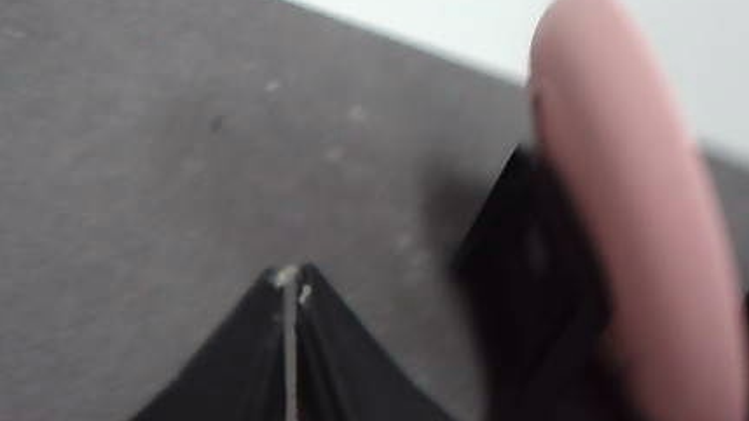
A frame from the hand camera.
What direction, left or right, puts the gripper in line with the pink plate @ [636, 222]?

right

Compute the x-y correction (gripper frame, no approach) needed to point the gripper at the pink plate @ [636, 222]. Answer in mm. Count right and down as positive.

[119, 65]

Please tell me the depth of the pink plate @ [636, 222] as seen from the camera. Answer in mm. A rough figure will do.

277

